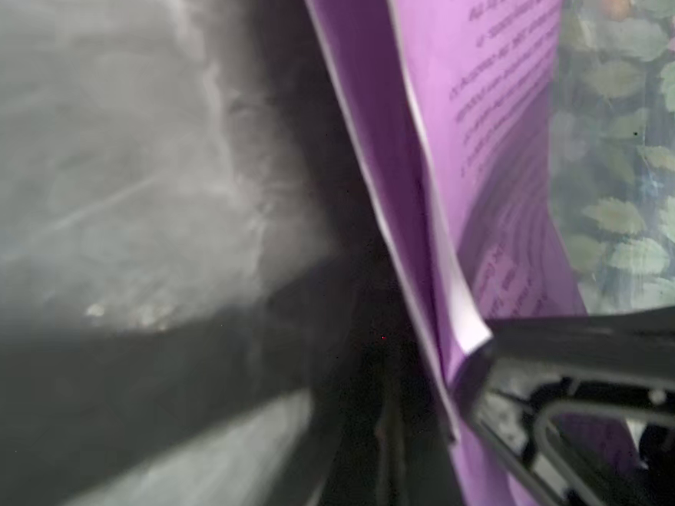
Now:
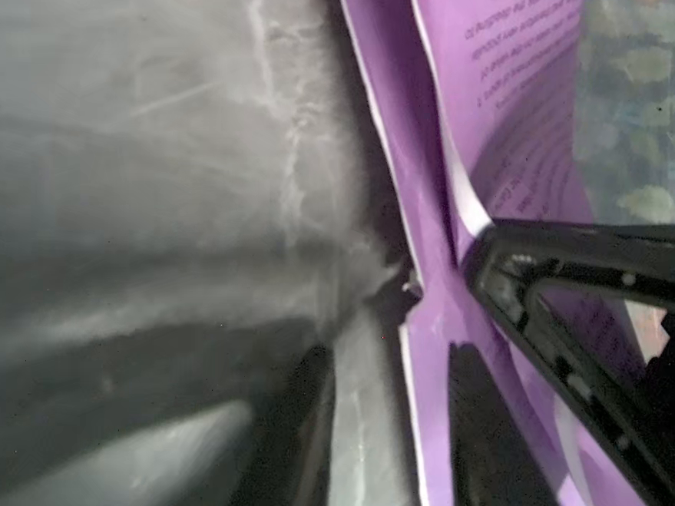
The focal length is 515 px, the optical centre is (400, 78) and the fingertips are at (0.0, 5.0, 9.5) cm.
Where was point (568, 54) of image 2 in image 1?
[546, 90]
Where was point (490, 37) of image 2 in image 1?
[474, 92]
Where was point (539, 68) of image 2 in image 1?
[519, 116]
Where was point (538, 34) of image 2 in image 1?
[520, 78]
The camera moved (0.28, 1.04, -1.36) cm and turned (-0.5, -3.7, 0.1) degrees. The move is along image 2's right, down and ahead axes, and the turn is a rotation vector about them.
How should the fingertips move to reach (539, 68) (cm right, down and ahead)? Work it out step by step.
Same point in image 1: (519, 116)
Lens distortion: small
Corrected for the turn = (519, 116) rotated by (0.5, 3.7, -0.1) degrees = (555, 112)
Disparity in y = 112 − 68 = 44 px
Pixels from centre = 112 − 78 = 34 px
Depth = (focal length × move down − pixels from centre × move ahead) / disparity = (515 × 1.04 − 34 × (-1.36)) / 44 = (535.6 − (-46.24)) / 44 = 581.84 / 44 = 13.2 cm
Right of the camera = (x − centre x) × depth / focal length = (539 − 400) × 13.2 / 515 = 3.6 cm
Down from the camera = (y − centre y) × depth / focal length = (68 − 78) × 13.2 / 515 = -0.3 cm
Offset = (right, down, depth) − fingertips = (3.6, -0.3, 13.2) − (0.0, 5.0, 9.5) = (3.6, -5.3, 3.7) cm
Would the fingertips close on that exact spot? no
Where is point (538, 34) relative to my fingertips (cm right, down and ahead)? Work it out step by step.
Same point in image 1: (520, 78)
Lens distortion: small
Corrected for the turn = (520, 78) rotated by (0.5, 3.7, -0.1) degrees = (556, 73)
Disparity in y = 73 − 34 = 39 px
Pixels from centre = 73 − 78 = -5 px
Depth = (focal length × move down − pixels from centre × move ahead) / disparity = (515 × 1.04 − (-5) × (-1.36)) / 39 = (535.6 − 6.8) / 39 = 528.8 / 39 = 13.6 cm
Right of the camera = (x − centre x) × depth / focal length = (538 − 400) × 13.6 / 515 = 3.6 cm
Down from the camera = (y − centre y) × depth / focal length = (34 − 78) × 13.6 / 515 = -1.2 cm
Offset = (right, down, depth) − fingertips = (3.6, -1.2, 13.6) − (0.0, 5.0, 9.5) = (3.6, -6.2, 4.1) cm
Would the fingertips close on that exact spot? no
